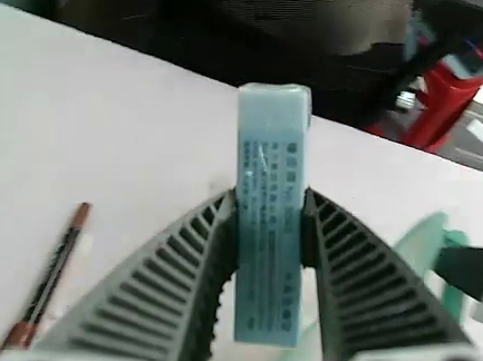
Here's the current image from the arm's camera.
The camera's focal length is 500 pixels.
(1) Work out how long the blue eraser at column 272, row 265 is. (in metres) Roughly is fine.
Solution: I'd guess 0.07 metres.
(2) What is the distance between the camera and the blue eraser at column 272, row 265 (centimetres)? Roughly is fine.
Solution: 13 centimetres from the camera.
